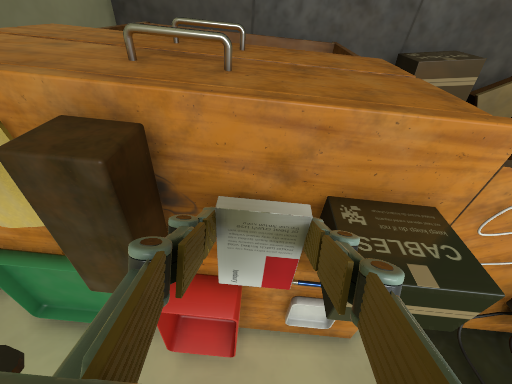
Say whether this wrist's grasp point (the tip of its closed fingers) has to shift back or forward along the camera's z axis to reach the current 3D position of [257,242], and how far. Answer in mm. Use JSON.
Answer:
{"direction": "forward", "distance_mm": 27}

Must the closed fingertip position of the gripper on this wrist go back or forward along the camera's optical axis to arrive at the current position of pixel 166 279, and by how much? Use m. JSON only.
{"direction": "back", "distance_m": 0.074}

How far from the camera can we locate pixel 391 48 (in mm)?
857

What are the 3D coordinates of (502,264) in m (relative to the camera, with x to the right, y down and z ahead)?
(0.422, 0.124, 0.402)

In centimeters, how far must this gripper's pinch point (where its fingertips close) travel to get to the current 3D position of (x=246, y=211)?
2.5

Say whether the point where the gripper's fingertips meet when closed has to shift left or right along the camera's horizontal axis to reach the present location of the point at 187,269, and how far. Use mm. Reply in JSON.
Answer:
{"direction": "left", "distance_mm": 44}

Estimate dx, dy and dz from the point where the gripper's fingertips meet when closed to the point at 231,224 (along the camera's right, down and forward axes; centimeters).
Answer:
(-2.7, -0.9, 1.4)

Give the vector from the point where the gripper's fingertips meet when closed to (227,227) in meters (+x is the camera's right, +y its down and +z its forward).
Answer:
(-0.031, -0.006, 0.017)

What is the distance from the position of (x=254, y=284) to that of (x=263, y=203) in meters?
0.116

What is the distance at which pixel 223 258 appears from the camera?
24.3cm

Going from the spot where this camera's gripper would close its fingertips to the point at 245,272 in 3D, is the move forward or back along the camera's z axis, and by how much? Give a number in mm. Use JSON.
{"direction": "forward", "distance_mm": 60}

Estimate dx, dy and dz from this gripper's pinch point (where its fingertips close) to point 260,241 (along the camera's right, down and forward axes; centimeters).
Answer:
(0.0, 0.9, 2.6)

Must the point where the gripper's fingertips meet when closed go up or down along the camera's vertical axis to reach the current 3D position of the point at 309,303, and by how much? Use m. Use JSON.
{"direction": "down", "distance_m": 0.158}

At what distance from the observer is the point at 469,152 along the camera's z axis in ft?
0.766

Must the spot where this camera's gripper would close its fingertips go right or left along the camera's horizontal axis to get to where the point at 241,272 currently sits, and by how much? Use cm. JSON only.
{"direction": "left", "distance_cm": 2.1}

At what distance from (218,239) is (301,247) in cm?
8.0

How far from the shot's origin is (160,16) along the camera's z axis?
839 mm

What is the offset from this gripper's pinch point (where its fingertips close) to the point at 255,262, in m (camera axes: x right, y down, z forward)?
(-0.005, 0.035, 0.048)

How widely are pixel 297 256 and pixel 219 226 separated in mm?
84

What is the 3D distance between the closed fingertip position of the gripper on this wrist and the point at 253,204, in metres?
0.030
